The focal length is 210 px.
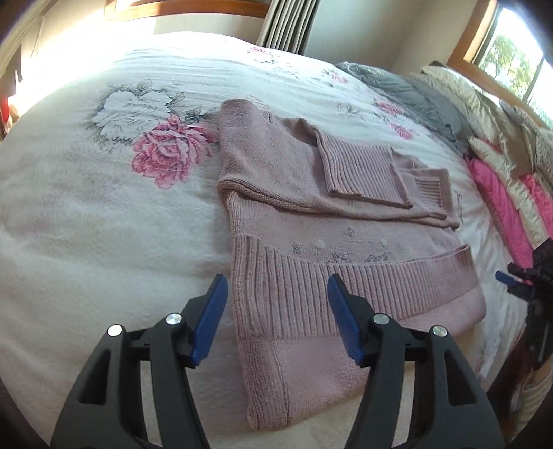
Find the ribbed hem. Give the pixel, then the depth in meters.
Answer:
(369, 284), 0.211 meters

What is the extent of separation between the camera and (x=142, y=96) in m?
0.238

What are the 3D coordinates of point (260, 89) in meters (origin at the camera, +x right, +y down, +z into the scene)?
(-0.037, -0.281, 0.369)

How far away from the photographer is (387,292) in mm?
208

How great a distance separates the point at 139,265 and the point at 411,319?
0.280m

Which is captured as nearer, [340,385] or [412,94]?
[340,385]

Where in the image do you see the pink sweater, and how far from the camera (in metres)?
(331, 221), 0.255 metres

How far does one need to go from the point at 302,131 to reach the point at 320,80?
45.6 centimetres

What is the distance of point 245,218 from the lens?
189 mm

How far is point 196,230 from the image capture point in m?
0.173

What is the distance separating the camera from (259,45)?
109.9 cm

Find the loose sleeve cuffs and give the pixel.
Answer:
(362,172)

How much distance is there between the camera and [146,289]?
129 mm

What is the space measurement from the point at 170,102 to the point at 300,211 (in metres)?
0.257

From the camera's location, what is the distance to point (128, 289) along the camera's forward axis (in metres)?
0.123

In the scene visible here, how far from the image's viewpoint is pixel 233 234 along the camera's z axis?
178mm

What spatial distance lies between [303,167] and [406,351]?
0.255m

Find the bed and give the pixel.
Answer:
(86, 214)

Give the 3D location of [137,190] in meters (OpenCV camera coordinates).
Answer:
(-0.137, -0.035, 0.170)

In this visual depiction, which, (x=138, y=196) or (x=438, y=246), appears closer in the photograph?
(x=138, y=196)

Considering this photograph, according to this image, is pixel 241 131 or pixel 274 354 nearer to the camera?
pixel 274 354
